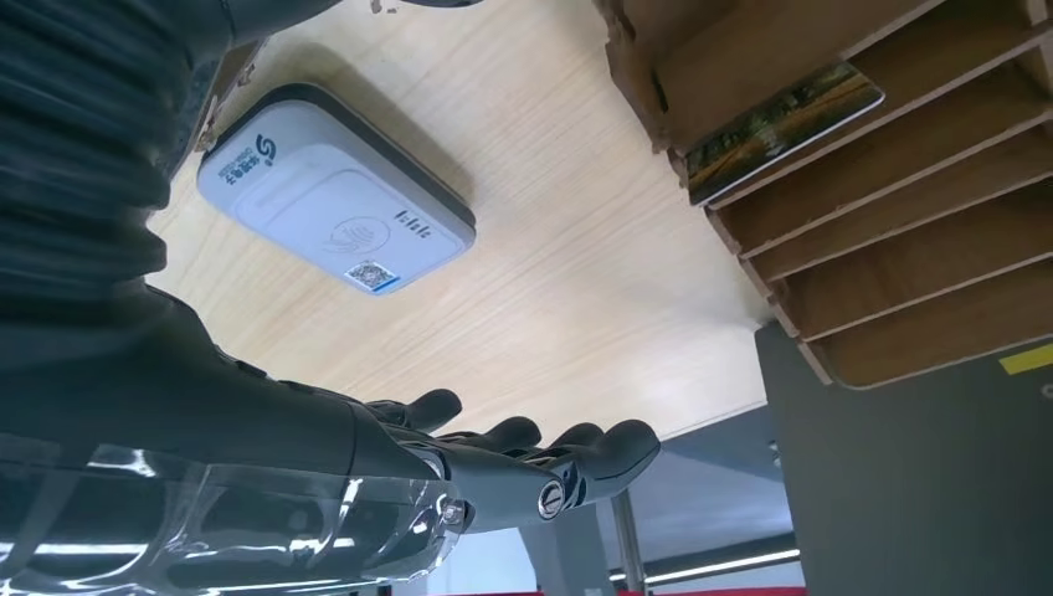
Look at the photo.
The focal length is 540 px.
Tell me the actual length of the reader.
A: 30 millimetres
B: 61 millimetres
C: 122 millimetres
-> C
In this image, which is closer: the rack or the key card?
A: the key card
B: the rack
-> A
